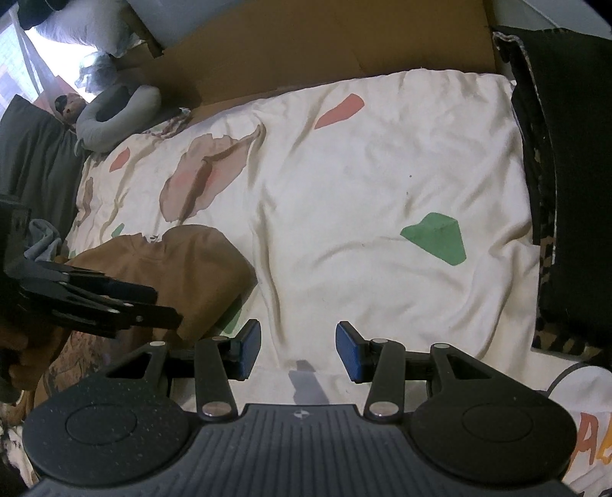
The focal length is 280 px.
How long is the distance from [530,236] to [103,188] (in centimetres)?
79.9

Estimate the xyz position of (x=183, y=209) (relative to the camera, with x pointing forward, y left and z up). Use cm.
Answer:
(37.1, 17.0, 7.4)

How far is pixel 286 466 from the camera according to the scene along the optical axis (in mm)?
40

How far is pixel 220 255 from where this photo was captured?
0.25 m

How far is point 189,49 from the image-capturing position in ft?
1.70

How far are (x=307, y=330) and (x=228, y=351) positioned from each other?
12.2cm

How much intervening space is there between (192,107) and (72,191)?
0.45 m

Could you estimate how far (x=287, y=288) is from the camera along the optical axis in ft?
0.79

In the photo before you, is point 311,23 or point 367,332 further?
point 311,23

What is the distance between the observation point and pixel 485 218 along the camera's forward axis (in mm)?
188

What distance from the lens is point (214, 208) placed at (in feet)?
1.14

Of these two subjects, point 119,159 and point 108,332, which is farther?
point 119,159

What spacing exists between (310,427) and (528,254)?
0.20 m

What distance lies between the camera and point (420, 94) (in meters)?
0.29

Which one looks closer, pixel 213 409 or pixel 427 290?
pixel 213 409

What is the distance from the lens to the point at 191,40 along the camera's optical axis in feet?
1.60

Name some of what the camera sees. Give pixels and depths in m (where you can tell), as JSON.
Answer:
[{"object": "cardboard sheet", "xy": [344, 50], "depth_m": 0.378}, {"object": "black leopard-trimmed blanket", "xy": [565, 172]}, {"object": "grey neck pillow", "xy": [118, 114], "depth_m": 0.573}, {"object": "shirt", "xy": [179, 263], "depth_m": 0.257}]

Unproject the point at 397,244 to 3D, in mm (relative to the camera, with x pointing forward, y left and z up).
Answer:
(216, -74, 14)
